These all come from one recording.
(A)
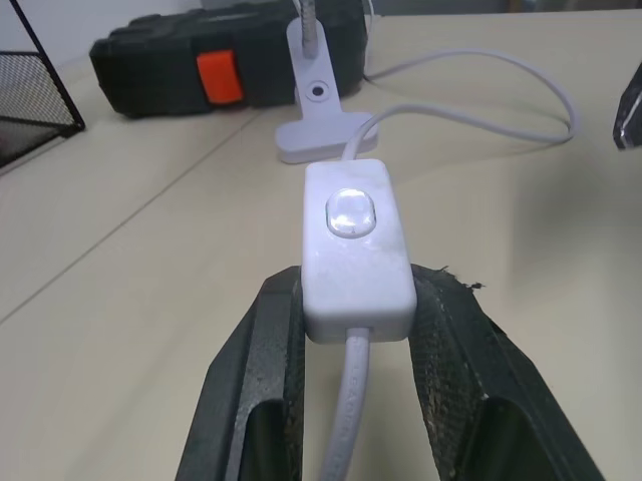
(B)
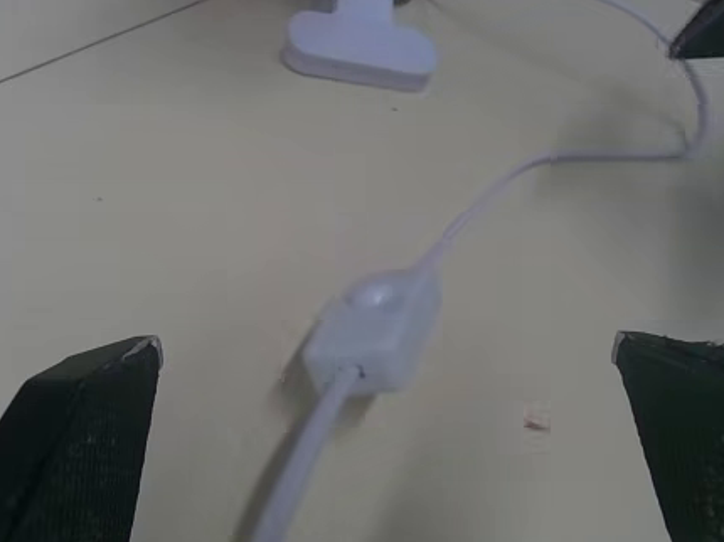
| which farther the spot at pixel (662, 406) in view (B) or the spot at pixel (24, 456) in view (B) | The spot at pixel (662, 406) in view (B). |
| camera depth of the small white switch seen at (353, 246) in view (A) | 8.7 cm. |
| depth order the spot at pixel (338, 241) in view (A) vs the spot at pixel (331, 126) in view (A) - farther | The spot at pixel (331, 126) in view (A). |
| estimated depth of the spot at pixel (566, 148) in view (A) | 24.7 cm. |
